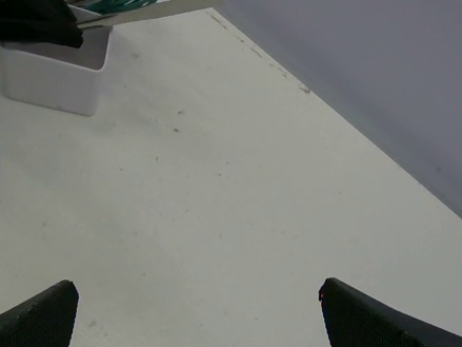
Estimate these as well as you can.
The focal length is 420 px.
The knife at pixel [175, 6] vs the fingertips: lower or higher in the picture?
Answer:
The knife at pixel [175, 6] is higher in the picture.
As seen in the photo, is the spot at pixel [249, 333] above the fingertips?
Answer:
No.
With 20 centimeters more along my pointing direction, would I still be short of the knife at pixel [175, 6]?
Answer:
Yes.
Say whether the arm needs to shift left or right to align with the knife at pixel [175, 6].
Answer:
For the knife at pixel [175, 6], it's left.
